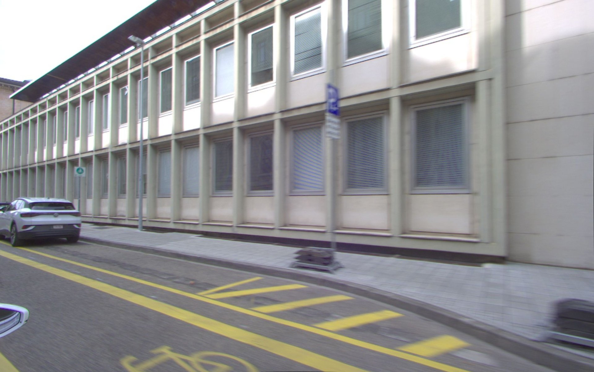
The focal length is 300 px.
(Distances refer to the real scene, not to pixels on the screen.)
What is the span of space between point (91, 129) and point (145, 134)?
6509 mm

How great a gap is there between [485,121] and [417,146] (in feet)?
5.44

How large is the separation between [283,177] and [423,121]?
15.4 feet

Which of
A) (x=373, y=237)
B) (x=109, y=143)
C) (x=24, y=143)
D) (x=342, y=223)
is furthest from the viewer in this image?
(x=24, y=143)

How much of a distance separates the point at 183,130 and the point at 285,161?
19.7 ft

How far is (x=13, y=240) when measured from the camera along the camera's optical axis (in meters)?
11.6

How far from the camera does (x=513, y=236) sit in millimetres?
6823

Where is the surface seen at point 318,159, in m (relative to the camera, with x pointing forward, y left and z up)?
(9.56, -0.67, 0.98)

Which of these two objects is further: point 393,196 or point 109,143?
point 109,143

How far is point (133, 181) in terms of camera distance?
15690mm

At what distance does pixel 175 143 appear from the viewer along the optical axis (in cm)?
1337

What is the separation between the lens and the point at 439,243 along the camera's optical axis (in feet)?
23.7

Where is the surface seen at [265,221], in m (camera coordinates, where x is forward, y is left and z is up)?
(10.68, 1.13, -1.01)

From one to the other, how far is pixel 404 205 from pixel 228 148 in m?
8.35

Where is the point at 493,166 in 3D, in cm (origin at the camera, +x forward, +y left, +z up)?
(664, -429, 54)

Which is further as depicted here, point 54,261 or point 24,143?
point 24,143

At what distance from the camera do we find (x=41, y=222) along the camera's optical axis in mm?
10160

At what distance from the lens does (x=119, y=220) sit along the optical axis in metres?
16.0

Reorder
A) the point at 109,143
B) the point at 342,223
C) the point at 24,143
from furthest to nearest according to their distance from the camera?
the point at 24,143, the point at 109,143, the point at 342,223

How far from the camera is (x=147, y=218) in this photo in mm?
14458

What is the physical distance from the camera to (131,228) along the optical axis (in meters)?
15.1

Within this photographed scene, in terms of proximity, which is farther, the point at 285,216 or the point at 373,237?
the point at 285,216

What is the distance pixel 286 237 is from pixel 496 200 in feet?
18.8
